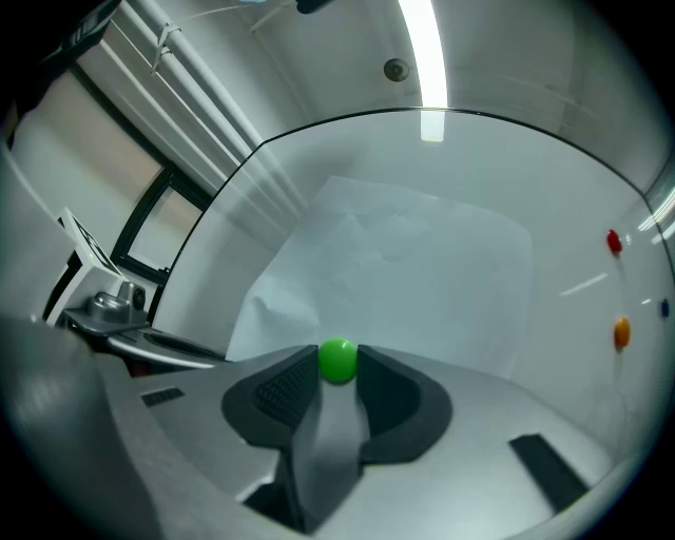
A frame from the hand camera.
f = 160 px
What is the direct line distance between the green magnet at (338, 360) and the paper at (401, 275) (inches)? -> about 3.1 in
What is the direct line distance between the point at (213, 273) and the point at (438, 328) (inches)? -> about 11.4 in
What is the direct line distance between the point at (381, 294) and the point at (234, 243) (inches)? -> about 9.0 in
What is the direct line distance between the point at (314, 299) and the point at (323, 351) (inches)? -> about 1.7 in
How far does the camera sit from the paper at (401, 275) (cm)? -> about 11.7 cm
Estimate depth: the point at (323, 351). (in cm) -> about 11.2 cm
